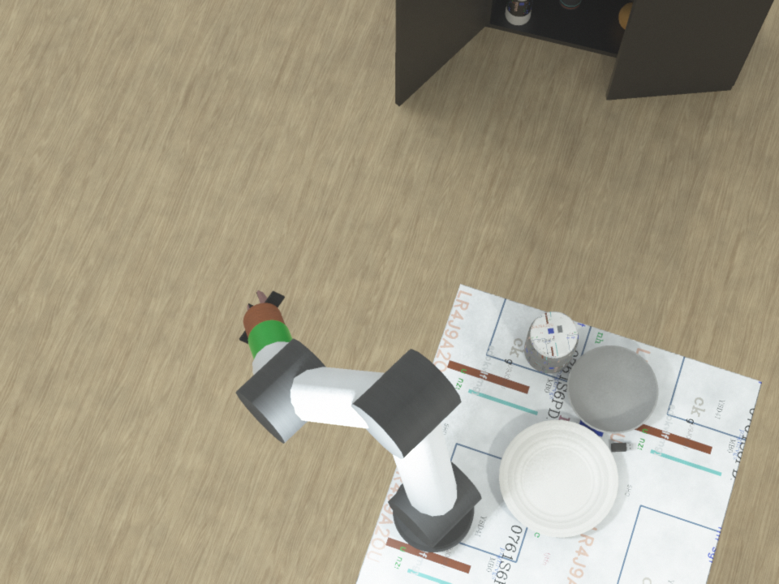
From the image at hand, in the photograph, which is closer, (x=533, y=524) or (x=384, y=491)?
(x=533, y=524)

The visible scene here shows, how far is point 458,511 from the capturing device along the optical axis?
2463 millimetres

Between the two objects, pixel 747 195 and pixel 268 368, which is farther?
pixel 747 195

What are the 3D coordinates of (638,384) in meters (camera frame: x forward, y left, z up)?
(2.662, -0.431, -0.160)

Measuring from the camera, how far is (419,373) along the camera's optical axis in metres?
2.079

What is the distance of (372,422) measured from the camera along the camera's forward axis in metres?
2.078

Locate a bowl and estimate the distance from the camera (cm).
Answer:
[613, 389], 266.4 cm

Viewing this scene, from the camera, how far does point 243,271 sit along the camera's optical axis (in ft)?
11.304

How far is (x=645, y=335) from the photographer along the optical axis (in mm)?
3396

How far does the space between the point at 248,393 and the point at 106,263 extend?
1.360m

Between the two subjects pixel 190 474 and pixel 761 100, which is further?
pixel 761 100

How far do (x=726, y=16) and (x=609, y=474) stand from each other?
1150mm

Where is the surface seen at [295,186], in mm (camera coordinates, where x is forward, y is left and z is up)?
(3512, 215, 241)

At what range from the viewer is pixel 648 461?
262.7 centimetres

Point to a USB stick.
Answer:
(621, 447)

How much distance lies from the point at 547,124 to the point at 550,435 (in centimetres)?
113.3

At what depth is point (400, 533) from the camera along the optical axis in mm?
2561

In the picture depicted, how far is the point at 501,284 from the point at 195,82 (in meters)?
0.864

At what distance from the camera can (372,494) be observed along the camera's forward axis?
328.1cm
